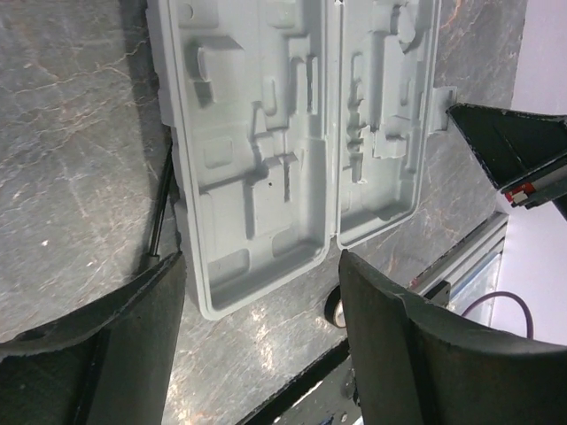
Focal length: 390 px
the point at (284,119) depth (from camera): 25.5 centimeters
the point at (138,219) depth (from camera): 21.5 centimeters
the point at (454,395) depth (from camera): 6.0 centimeters
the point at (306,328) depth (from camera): 35.7 centimeters
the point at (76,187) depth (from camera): 18.8 centimeters
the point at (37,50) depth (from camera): 16.2 centimeters
